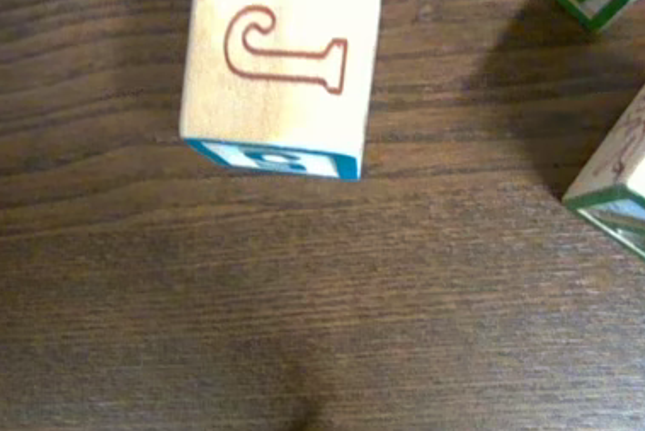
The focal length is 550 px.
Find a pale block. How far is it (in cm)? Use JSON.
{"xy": [281, 43], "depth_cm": 8.8}
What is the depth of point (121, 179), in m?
0.125
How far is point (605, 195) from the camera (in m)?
0.094
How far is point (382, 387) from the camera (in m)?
0.121
